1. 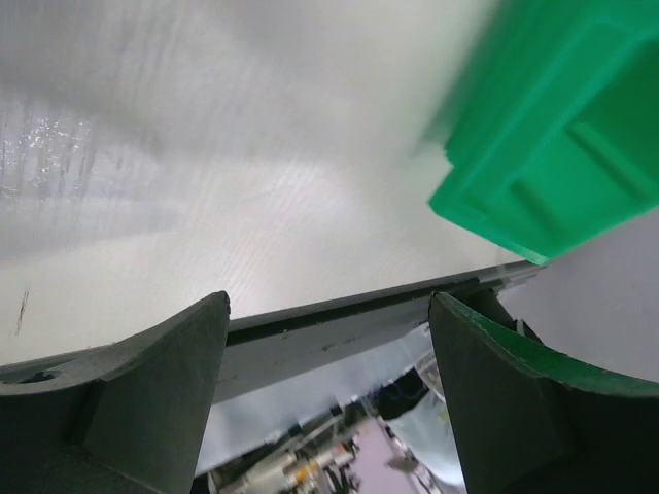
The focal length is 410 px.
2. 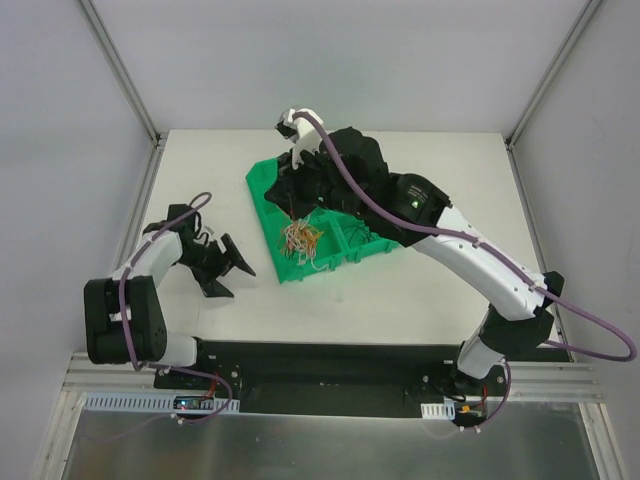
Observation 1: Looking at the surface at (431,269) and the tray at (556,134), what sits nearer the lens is the tray at (556,134).
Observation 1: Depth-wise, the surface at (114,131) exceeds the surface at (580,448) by 6cm.
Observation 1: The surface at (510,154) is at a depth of 18cm.
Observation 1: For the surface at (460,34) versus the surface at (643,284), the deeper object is the surface at (643,284).
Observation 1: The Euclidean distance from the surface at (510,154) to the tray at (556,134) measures 2cm.
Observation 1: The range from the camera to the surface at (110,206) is 14cm.
